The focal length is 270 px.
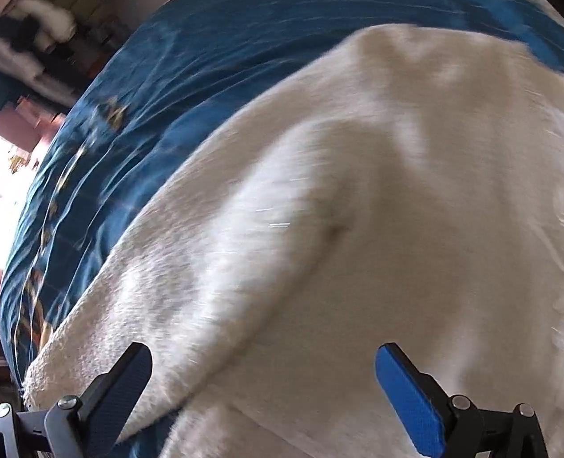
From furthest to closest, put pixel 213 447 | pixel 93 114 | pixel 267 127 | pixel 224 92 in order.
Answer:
pixel 93 114, pixel 224 92, pixel 267 127, pixel 213 447

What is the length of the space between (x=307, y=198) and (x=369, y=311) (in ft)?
0.214

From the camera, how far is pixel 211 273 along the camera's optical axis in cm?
14.6

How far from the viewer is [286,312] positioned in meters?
0.134

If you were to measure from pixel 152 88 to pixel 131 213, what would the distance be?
0.185 m

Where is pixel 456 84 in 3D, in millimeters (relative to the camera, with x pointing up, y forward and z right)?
(109, 146, 127)

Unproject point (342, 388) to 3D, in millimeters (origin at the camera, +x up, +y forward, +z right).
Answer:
(-81, 120, 33)

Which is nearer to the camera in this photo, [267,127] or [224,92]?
[267,127]

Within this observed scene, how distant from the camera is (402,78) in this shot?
0.511ft

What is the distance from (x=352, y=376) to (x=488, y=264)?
0.316 ft

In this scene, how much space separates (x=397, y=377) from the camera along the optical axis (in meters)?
0.083

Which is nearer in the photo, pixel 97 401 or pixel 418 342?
pixel 97 401

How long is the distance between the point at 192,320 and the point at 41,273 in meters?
0.286

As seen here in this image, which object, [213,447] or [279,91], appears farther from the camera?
[279,91]

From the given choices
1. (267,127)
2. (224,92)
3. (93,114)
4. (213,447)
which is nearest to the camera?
(213,447)

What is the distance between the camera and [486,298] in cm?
11.1

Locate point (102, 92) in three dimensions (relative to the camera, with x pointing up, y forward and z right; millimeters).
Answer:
(244, 343, -291)

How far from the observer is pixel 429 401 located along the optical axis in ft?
0.206

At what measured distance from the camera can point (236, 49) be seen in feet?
0.866

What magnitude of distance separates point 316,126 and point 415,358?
5.62 inches

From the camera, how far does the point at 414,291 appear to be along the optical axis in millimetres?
127

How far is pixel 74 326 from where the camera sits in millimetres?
187

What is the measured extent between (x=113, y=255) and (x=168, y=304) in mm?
92
